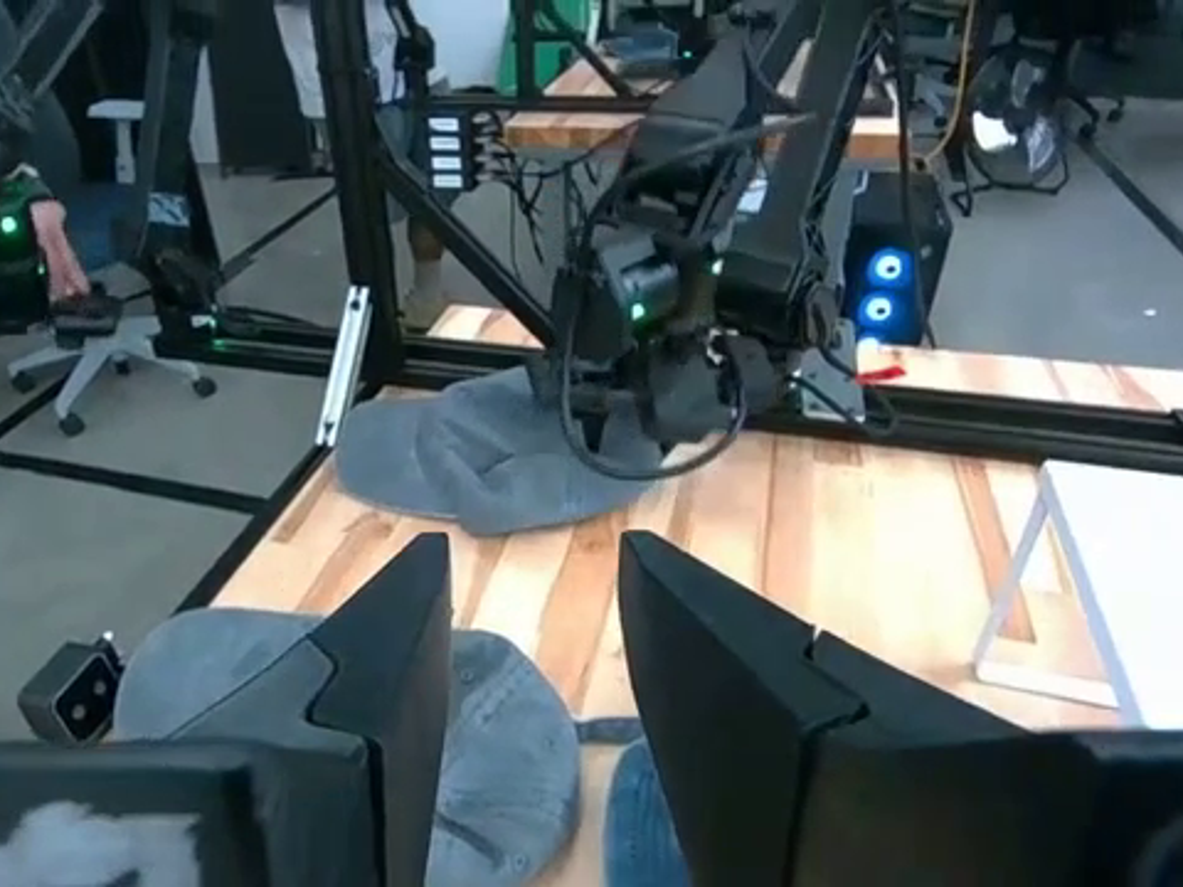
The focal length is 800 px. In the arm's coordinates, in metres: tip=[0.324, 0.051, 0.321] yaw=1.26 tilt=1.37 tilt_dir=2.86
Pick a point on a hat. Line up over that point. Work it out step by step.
Hat: at (506, 821)
Where the gripper would land: below the picture
Error right in the picture: about -0.026 m
Error up in the picture: about 0.152 m
Picture right, in the arm's axes = (cos(yaw), sin(yaw)) = (cos(1.26), sin(1.26)) = (0.306, 0.952)
Picture up, in the arm's axes = (-sin(yaw), cos(yaw)) = (-0.952, 0.306)
Move = error right * picture right + error up * picture up = -0.026 * (0.306, 0.952) + 0.152 * (-0.952, 0.306) = (-0.153, 0.022) m
Goal = tip + move = (0.324, 0.051) + (-0.153, 0.022) = (0.171, 0.073) m
Distance to move = sqrt((-0.153)^2 + 0.022^2) = 0.155 m
Already lined up (within 0.02 m)? 0.155 >= 0.02, so no
